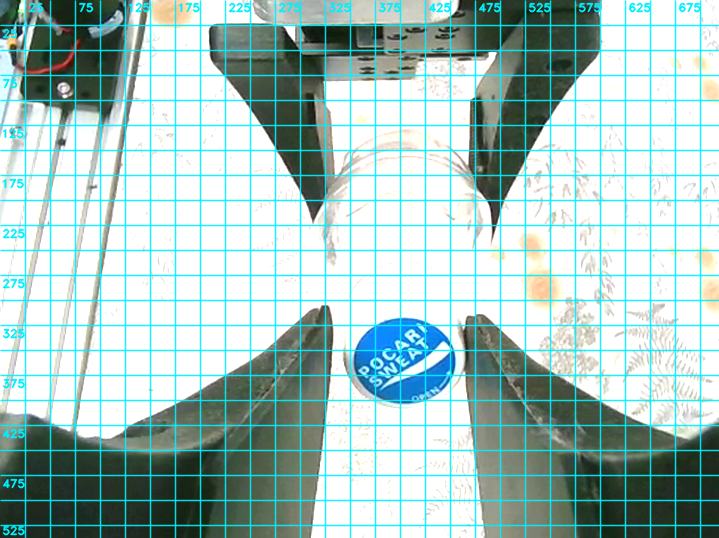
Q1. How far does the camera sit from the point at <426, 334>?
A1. 5.3 inches

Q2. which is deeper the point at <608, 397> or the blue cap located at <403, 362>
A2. the point at <608, 397>

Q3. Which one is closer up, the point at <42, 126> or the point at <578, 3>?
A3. the point at <578, 3>

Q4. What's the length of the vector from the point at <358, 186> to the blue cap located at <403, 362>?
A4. 2.5 inches

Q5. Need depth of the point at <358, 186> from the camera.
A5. 7.0 inches

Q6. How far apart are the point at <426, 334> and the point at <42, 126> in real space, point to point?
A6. 19.1 inches

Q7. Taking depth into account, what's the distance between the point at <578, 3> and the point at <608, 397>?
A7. 17.5 inches

